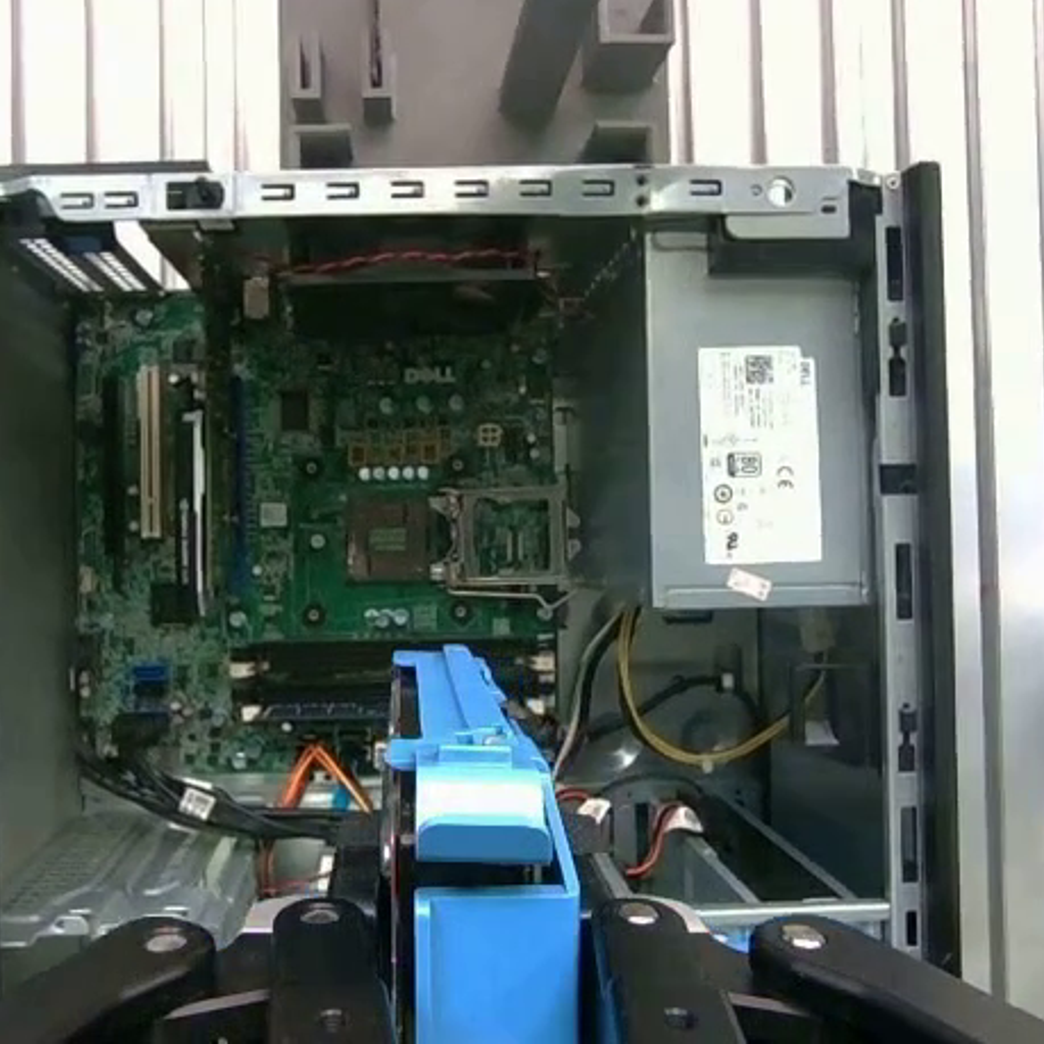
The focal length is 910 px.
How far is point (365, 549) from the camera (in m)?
0.458
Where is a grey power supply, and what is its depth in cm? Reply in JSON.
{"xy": [754, 453], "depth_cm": 32.3}
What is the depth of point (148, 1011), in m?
0.098
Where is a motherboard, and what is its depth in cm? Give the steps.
Pixel: (362, 501)
Endpoints: (81, 534), (566, 530)
Size in the image = sqrt((566 - 81)**2 + (534 - 530)**2) = 485 px
Actual size ~ 24.3 cm
Depth = focal length * actual size / size in the image = 910 * 24.3 / 485 = 45.6 cm
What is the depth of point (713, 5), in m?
0.490
